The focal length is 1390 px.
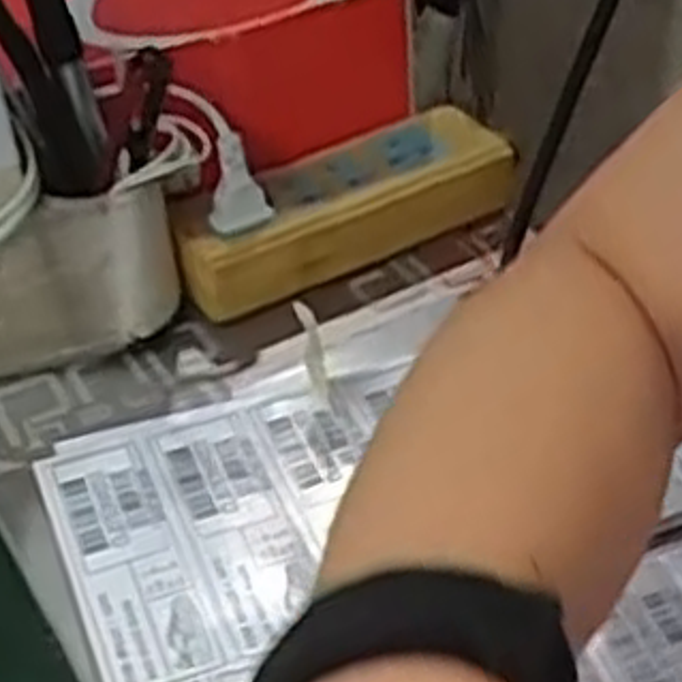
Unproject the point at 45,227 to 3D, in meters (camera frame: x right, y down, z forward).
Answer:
(-0.113, -0.043, 0.538)

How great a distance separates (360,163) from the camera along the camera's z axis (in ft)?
2.014

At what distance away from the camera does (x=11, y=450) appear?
1.776 ft

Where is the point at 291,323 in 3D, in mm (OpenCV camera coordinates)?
(-20, -7, 578)

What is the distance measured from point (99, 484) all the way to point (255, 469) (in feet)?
0.188

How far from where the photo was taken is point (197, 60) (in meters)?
0.574

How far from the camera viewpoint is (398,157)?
617 millimetres

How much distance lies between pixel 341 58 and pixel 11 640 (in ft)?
0.943

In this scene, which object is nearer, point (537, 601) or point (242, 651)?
point (537, 601)

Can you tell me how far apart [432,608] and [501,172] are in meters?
0.415

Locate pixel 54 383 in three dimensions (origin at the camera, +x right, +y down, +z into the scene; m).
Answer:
(-0.116, 0.017, 0.564)

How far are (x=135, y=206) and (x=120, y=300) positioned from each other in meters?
0.039

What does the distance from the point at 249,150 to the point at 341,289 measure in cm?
7.1

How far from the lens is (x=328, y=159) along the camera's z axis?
2.030 ft

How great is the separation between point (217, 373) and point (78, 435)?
0.064m

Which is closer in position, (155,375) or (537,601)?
(537,601)

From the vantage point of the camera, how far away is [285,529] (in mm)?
485

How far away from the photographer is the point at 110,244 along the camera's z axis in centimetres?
54.9

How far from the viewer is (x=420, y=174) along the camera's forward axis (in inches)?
24.10

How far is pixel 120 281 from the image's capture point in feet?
1.827

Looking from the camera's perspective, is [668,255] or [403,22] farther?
[403,22]

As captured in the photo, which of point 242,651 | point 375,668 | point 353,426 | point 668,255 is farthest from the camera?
point 353,426

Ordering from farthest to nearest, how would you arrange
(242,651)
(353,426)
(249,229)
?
(249,229)
(353,426)
(242,651)
